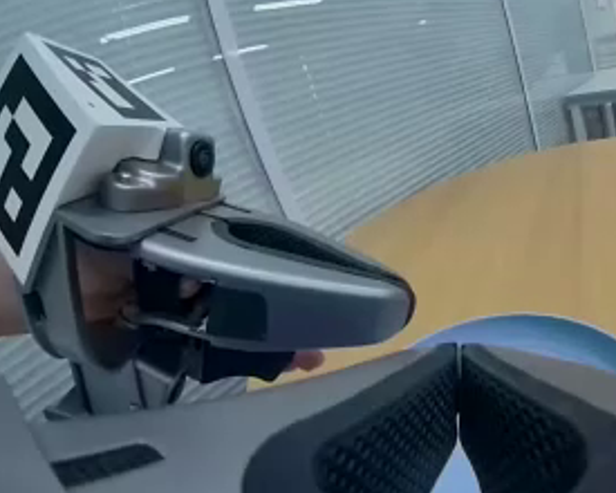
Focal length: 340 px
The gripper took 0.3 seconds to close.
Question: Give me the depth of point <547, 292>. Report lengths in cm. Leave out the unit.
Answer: 33

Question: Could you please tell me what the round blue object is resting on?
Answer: The wooden table

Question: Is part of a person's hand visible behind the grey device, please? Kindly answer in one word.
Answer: Yes

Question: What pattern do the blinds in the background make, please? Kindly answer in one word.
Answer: Stripes

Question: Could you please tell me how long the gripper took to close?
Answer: 0.3 seconds

